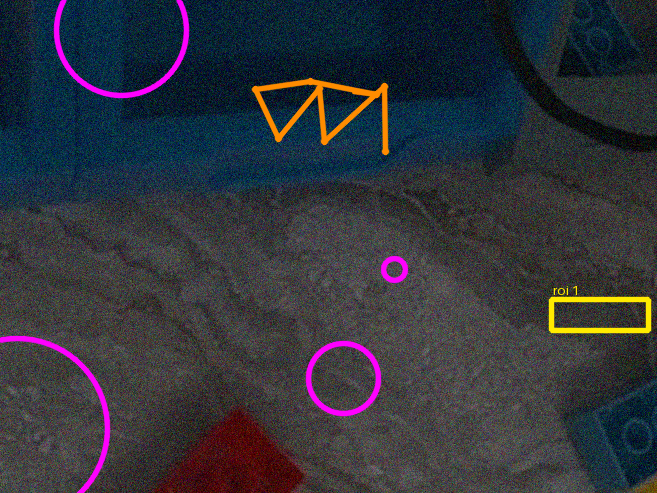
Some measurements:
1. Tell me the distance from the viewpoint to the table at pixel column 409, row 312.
Around 0.362 m.
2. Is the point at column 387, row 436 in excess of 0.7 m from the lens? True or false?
False.
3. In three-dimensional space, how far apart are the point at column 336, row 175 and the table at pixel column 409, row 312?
Roughly 0.062 m.
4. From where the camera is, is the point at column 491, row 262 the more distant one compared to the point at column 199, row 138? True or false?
True.
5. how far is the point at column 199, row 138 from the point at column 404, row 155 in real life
Somewhere around 0.079 m.
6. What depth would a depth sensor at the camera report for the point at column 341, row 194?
That's 0.366 m.
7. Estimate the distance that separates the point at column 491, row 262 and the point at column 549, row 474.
About 0.085 m apart.
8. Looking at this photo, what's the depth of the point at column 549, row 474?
Approximately 0.362 m.
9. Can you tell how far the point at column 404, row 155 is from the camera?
About 0.335 m from the camera.
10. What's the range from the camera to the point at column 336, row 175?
The point at column 336, row 175 sits about 0.340 m away.
